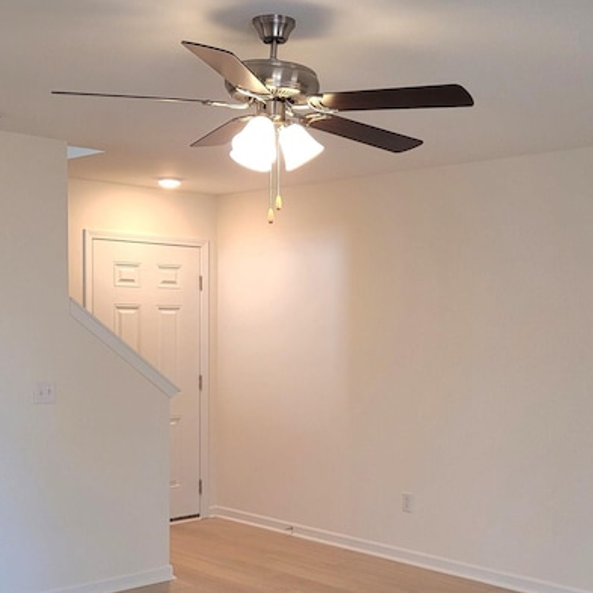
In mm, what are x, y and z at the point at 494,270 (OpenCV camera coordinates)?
(1088, -141, 4987)

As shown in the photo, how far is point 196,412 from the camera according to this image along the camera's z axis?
21.6 ft

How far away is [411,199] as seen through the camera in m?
5.42

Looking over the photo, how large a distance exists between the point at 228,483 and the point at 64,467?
6.76ft

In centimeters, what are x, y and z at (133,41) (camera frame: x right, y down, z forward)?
(-52, -82, 303)

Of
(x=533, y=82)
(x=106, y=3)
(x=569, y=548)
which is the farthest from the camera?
(x=569, y=548)

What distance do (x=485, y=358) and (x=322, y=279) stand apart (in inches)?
53.9

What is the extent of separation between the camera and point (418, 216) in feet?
17.6

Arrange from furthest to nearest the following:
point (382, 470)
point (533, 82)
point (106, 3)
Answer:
point (382, 470) > point (533, 82) > point (106, 3)

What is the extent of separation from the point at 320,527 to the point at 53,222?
262cm

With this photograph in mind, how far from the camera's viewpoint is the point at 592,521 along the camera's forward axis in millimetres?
4486

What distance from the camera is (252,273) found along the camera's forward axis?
6449 millimetres

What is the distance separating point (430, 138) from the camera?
441 centimetres

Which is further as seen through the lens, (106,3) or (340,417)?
(340,417)

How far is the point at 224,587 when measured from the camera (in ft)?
16.0

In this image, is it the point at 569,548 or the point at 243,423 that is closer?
the point at 569,548

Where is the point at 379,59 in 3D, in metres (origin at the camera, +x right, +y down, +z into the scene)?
(0.29, -0.81, 3.18)

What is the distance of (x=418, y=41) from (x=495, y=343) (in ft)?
7.80

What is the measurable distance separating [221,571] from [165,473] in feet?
2.19

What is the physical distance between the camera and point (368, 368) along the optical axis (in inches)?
223

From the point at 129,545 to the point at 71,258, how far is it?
193 cm

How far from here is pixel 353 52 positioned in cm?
310

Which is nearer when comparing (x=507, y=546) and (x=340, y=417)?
(x=507, y=546)
